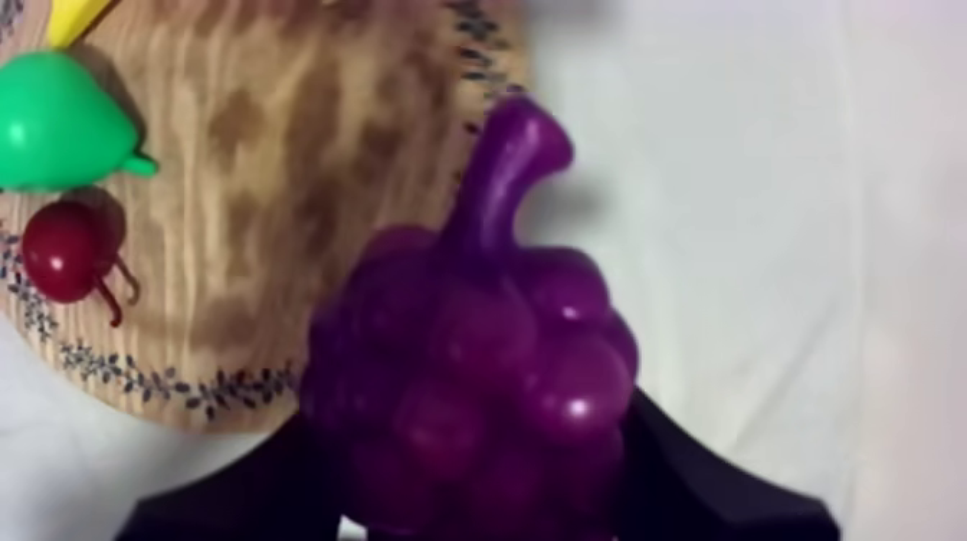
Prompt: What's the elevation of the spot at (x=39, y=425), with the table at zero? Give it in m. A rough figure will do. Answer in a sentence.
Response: It's 0.00 meters up.

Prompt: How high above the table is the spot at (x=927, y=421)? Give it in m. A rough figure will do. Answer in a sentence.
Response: Its height is 0.06 meters.

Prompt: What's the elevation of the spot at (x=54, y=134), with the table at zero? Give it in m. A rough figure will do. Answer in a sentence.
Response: It's 0.05 meters up.

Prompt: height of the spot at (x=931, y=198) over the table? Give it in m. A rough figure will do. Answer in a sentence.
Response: Its height is 0.04 meters.

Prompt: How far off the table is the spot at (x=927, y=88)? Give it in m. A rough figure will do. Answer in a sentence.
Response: It's 0.04 meters up.

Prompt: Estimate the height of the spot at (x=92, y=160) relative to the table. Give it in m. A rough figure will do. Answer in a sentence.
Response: It's 0.03 meters up.

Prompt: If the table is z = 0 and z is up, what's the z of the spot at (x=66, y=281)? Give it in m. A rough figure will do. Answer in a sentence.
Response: It's 0.04 meters up.

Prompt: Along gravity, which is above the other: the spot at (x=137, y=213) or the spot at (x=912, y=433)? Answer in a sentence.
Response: It's the spot at (x=912, y=433).

